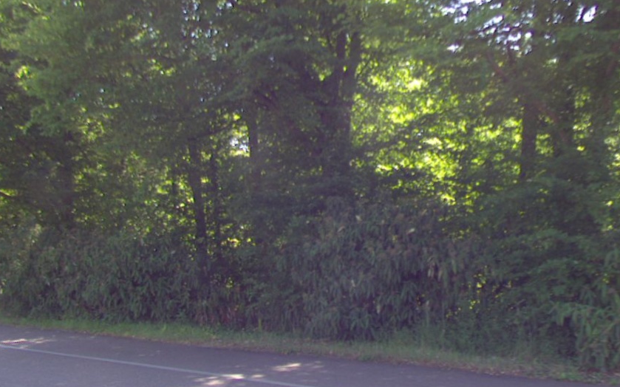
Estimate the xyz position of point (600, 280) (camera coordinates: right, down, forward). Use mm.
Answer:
(3867, 1122, 9732)

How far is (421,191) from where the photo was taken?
1410 centimetres

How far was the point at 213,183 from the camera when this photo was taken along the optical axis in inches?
709

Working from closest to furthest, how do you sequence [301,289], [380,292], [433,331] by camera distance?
1. [433,331]
2. [380,292]
3. [301,289]

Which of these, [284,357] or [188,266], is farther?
[188,266]

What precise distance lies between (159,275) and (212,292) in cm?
121

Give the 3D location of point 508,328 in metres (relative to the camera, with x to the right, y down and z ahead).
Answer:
(2.92, 1.92, 10.70)

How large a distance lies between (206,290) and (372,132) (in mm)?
5138

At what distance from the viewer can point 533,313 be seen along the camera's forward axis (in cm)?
991

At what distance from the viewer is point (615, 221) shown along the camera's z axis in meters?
9.74

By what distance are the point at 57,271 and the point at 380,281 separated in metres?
9.93

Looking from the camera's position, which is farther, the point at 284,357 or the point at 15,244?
the point at 15,244

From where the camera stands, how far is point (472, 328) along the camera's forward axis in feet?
34.4

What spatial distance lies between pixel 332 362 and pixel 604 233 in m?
3.97

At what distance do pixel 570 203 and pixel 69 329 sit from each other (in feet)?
35.6

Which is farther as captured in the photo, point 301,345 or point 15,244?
point 15,244

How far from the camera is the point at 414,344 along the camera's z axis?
1076 centimetres

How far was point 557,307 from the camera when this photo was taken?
9.29 metres

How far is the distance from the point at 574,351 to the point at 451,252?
2.65 m

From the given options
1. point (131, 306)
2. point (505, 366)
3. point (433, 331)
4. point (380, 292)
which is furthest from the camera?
point (131, 306)

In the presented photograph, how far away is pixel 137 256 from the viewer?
15.9 m

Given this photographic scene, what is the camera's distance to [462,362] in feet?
31.4

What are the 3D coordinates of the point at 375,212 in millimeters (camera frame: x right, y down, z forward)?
(1106, 316, 12328)
